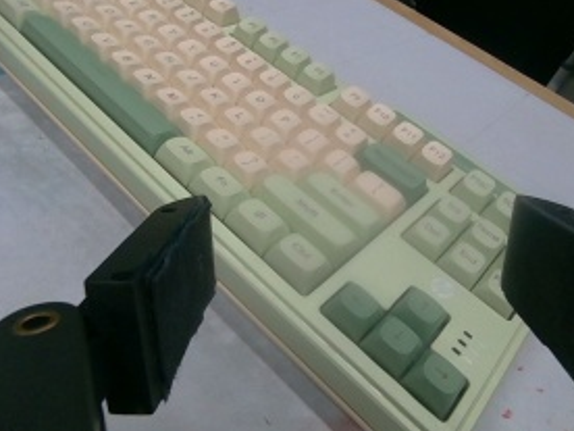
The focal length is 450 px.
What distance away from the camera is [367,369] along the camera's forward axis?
0.156 metres

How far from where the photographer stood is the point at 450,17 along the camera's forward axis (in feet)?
5.604

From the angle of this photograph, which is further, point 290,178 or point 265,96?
point 265,96

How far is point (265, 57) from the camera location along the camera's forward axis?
275 millimetres

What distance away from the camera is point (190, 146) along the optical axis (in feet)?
0.675

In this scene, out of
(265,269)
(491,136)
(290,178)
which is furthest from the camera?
(491,136)

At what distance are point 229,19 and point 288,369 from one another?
22.4cm

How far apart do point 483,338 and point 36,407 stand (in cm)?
16.2

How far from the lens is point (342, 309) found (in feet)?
0.540

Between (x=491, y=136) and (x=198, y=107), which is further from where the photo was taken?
(x=491, y=136)

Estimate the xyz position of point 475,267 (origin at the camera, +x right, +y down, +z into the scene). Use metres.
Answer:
(0.081, 0.022, 0.188)

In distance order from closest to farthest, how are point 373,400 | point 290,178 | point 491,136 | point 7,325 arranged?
point 7,325 → point 373,400 → point 290,178 → point 491,136

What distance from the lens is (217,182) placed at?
0.634 ft

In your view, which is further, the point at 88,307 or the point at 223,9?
the point at 223,9

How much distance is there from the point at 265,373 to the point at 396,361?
0.049 m

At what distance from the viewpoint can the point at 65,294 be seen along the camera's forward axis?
17.5 cm

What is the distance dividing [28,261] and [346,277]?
0.123 metres

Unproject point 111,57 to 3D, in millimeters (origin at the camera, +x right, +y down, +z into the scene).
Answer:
(-89, -81, 238)

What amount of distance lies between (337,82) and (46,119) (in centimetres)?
16.0

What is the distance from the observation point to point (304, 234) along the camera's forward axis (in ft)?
0.614

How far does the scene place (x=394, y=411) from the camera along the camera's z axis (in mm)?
149

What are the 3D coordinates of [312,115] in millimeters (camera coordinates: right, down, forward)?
(14, -52, 236)

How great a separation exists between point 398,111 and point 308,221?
0.388 feet
